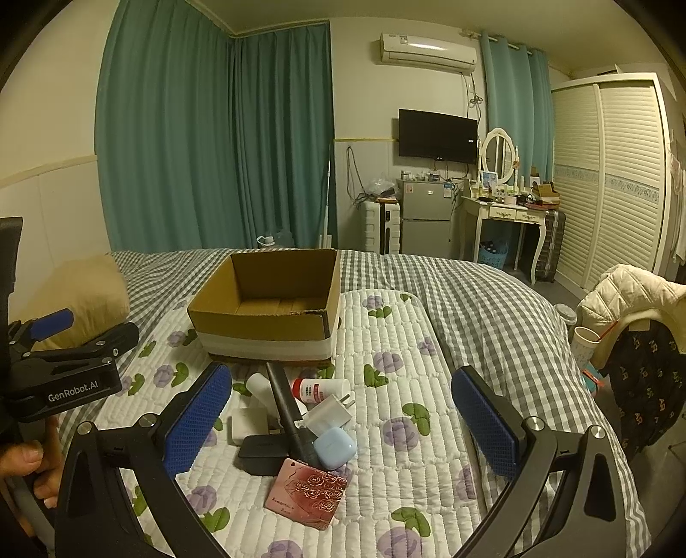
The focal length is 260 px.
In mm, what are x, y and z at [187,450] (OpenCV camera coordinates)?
(-54, 56, 67)

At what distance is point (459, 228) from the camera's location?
7.017 feet

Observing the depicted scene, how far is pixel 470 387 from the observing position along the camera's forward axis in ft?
0.292

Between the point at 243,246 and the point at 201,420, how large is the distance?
255.3 cm

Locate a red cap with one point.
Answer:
[296, 389]

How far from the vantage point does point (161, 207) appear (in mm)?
1212

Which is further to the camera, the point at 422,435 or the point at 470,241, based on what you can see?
the point at 470,241

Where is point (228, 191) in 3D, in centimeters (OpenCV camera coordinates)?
(-99.3, -83.7, 202.8)

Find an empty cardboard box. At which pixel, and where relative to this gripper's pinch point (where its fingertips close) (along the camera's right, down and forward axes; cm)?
[268,301], offset (-15.7, -1.0, 40.5)

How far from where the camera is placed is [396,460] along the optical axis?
24.9cm

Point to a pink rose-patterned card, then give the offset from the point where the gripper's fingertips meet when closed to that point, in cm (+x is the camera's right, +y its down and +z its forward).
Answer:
(306, 494), offset (-3.8, 17.0, 7.5)

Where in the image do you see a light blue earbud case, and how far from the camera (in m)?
(335, 447), 0.266 m

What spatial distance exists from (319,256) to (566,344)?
0.475 metres

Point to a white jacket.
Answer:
(630,292)

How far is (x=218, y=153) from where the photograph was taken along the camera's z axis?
176.8 centimetres

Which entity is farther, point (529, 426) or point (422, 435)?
point (422, 435)

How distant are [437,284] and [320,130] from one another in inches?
81.56

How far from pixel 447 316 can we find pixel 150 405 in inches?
20.39

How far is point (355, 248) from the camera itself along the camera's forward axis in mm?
2423

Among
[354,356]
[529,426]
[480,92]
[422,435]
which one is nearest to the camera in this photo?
[529,426]

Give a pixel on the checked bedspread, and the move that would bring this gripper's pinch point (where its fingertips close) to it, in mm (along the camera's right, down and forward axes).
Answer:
(471, 301), offset (241, -12, 330)

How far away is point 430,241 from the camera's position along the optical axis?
200.1cm

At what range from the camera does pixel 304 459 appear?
238 millimetres
